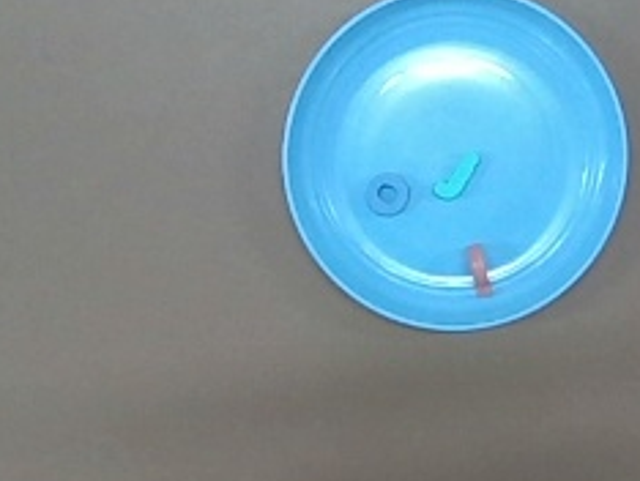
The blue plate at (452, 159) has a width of 199 mm.
